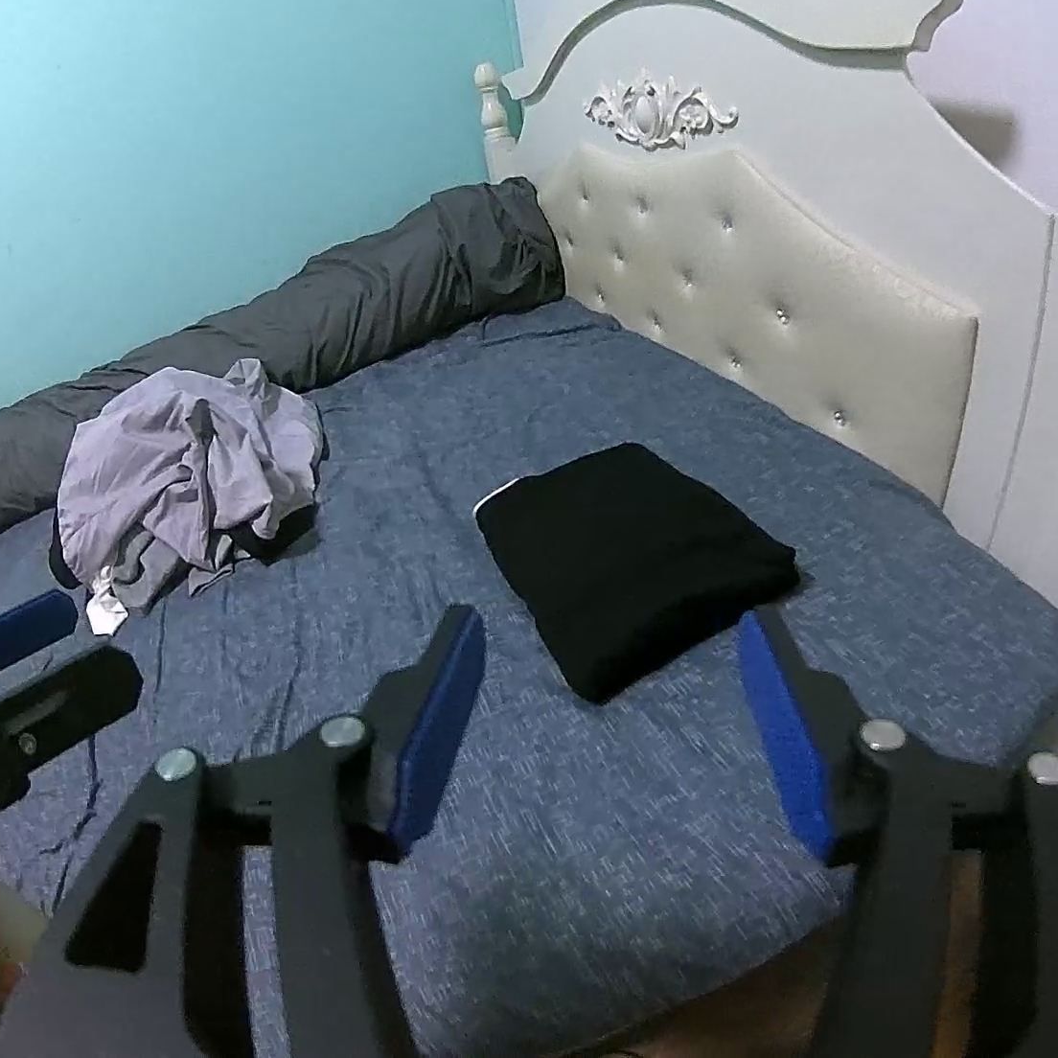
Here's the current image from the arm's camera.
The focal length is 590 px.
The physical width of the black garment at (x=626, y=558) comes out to 21 centimeters.
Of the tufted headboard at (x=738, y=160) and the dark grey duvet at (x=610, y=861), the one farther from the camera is the tufted headboard.
